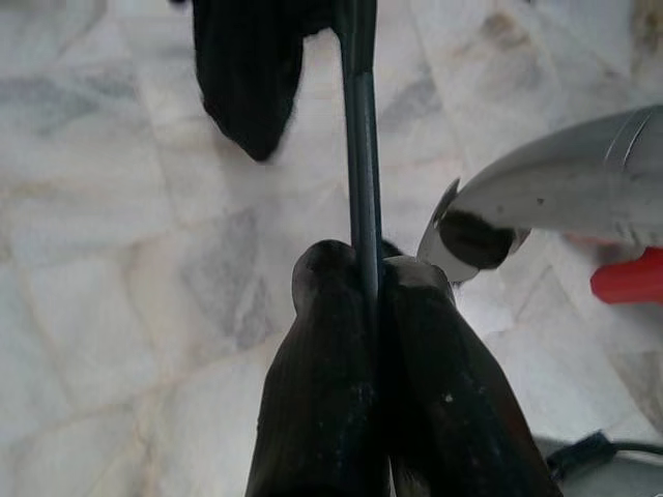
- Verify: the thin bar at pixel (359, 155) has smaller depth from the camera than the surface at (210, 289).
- yes
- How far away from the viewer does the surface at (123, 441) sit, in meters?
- 0.675 m
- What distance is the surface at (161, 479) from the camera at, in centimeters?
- 67.2 cm
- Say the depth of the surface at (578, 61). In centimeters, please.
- 97.7 cm
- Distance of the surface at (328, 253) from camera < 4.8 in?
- yes
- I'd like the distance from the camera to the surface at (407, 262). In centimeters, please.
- 8.4 cm
